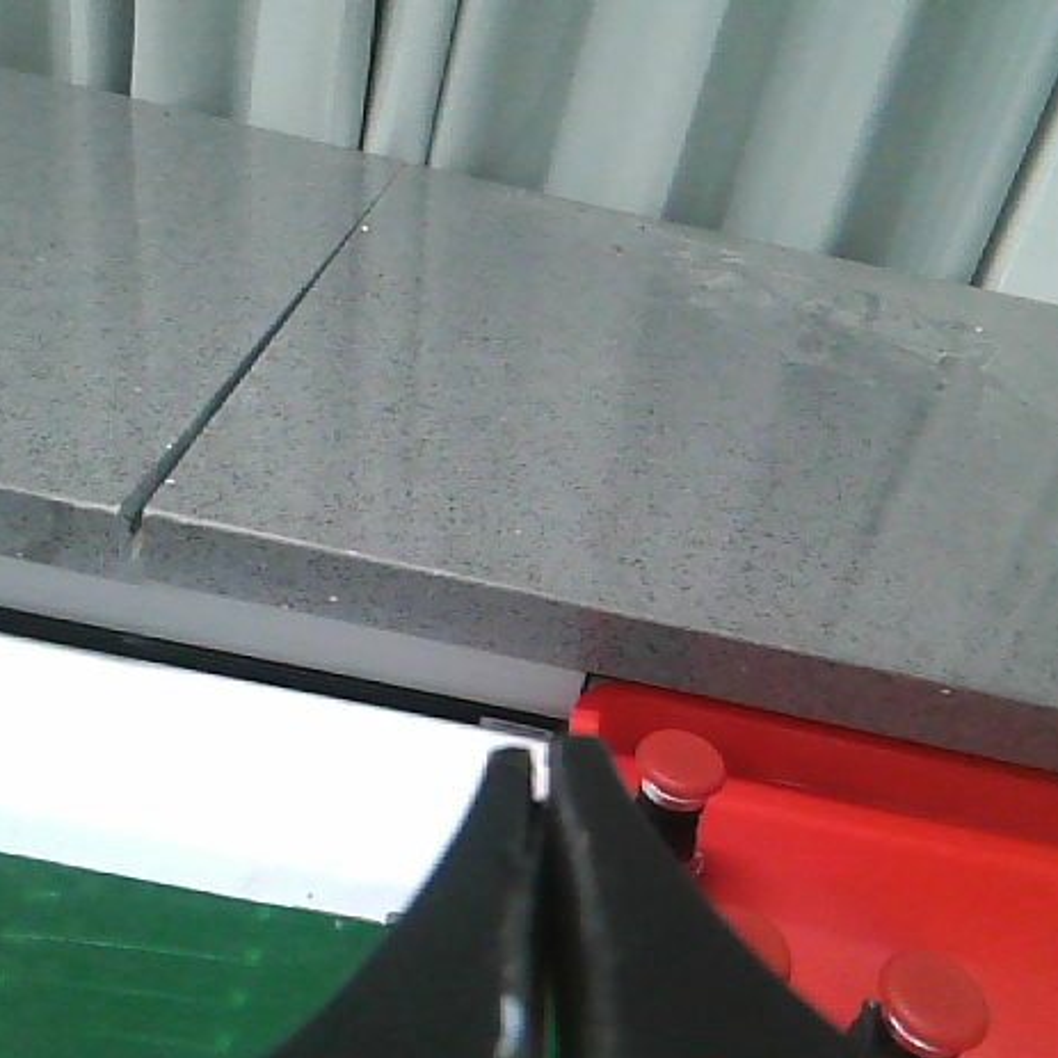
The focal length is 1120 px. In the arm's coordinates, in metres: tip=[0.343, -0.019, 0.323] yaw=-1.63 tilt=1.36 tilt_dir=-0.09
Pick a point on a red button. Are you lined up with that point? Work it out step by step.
Red button: at (938, 1015)
Where the gripper would land if lowered vertically: below the picture
Gap right in the picture ≈ 0.170 m
Gap up in the picture ≈ 0.157 m
Picture right, in the arm's axes = (cos(yaw), sin(yaw)) = (cos(-1.63), sin(-1.63)) = (-0.059, -0.998)
Picture up, in the arm's axes = (-sin(yaw), cos(yaw)) = (0.998, -0.059)
Move = gap right × picture right + gap up × picture up = 0.170 × (-0.059, -0.998) + 0.157 × (0.998, -0.059) = (0.147, -0.179) m
Goal = tip + move = (0.343, -0.019) + (0.147, -0.179) = (0.490, -0.198) m
Distance to move = √(0.147² + (-0.179)²) = 0.232 m
Lined up (within 0.02 m)? 0.232 ≥ 0.02, so no
